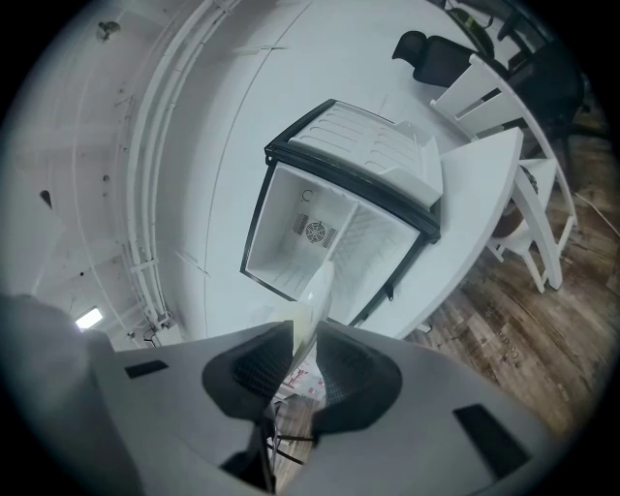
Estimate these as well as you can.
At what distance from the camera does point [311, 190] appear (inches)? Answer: About 21.4 in from the camera.
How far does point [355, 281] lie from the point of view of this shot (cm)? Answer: It's roughly 58.6 cm from the lens.
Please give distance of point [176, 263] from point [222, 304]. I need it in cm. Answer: I'd say 94.9 cm.
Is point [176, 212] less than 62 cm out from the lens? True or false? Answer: false
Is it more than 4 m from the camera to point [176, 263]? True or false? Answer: false
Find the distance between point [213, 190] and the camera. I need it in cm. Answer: Approximately 117.4 cm.
